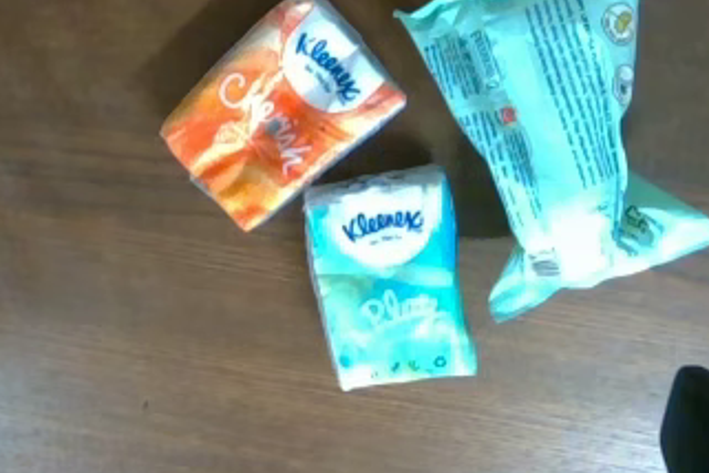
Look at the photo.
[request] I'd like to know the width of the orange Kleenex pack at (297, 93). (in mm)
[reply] 53 mm
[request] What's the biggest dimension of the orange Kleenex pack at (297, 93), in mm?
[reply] 77 mm
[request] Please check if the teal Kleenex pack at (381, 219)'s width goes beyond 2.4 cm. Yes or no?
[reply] Yes
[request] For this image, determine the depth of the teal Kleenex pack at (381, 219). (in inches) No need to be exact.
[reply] 10 in
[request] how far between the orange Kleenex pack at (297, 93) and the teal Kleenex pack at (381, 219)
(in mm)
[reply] 53 mm
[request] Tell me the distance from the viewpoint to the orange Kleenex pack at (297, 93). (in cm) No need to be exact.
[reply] 25 cm
